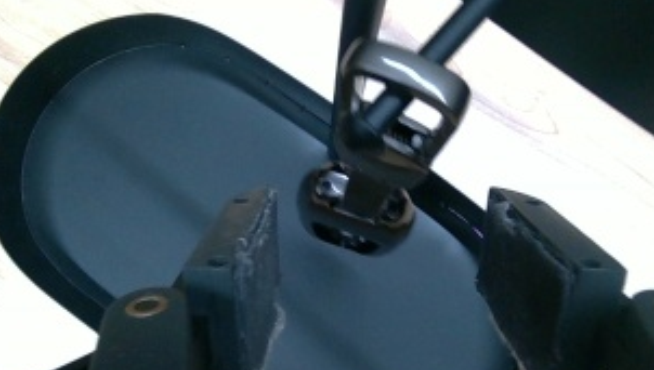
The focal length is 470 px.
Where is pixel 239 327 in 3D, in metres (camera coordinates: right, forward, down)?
(-0.014, 0.077, 0.024)

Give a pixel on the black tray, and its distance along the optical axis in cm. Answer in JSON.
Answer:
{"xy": [152, 154], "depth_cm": 26.0}

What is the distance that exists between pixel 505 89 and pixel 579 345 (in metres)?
0.233

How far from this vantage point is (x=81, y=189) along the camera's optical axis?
255 millimetres

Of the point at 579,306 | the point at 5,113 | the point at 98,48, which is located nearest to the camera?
the point at 579,306

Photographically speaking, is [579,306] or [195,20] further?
[195,20]

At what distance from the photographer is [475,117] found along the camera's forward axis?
0.905 ft

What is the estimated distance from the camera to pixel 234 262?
0.252ft

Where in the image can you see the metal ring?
[399,111]

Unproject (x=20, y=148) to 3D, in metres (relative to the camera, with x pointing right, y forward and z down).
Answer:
(-0.163, 0.256, -0.019)

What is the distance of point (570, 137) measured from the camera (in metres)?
0.275

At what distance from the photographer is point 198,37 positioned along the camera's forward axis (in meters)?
0.267

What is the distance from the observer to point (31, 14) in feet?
0.915

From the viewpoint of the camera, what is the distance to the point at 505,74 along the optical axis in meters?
0.282

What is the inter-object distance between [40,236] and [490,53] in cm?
27.4

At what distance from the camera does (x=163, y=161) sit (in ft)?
0.852

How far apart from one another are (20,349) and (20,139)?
4.31 inches

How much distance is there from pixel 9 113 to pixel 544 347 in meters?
0.265
